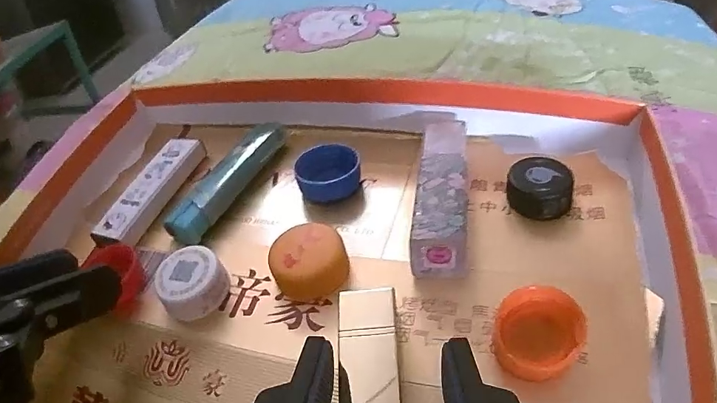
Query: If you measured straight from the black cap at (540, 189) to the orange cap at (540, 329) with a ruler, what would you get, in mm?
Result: 64 mm
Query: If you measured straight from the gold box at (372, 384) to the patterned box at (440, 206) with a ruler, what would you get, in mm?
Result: 71 mm
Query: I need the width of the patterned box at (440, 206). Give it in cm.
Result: 2.0 cm
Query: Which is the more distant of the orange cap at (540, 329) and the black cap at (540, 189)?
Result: the black cap
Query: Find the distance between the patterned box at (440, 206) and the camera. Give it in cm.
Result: 16.6 cm
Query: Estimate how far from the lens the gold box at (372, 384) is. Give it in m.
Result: 0.124 m
